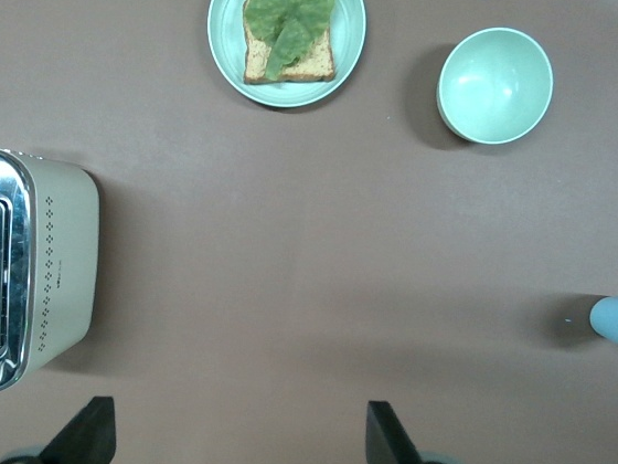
[request] What's the z-distance of the pale green bowl from the camera?
1: 167 millimetres 2: 546 millimetres 3: 302 millimetres
[reply] 2
[request] What would you say the width of the pale green bowl is?
1: 212 millimetres 2: 558 millimetres 3: 344 millimetres 4: 131 millimetres
[reply] 4
[request] Now find how far the toaster at pixel (16, 212) is from the pale green bowl at pixel (497, 81).
1: 586 millimetres 2: 1014 millimetres
[reply] 1
[request] Find the distance between the toaster and the camera.
1: 207 millimetres 2: 412 millimetres 3: 104 millimetres
[reply] 2
